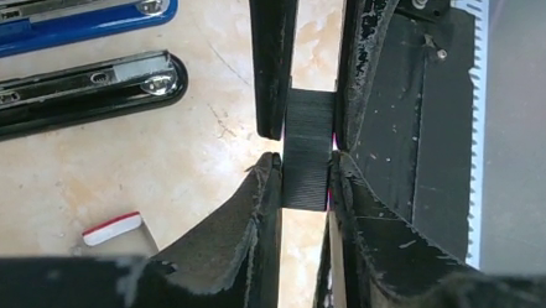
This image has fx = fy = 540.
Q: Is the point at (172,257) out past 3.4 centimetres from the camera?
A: Yep
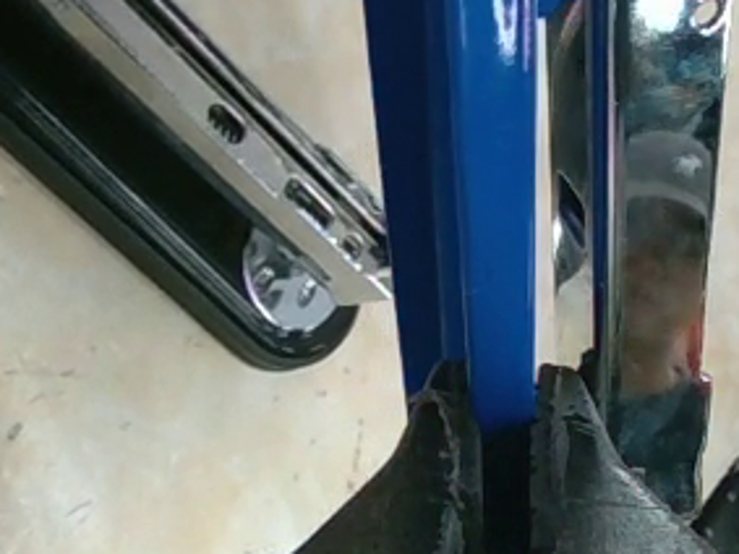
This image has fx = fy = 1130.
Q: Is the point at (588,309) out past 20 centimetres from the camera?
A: Nope
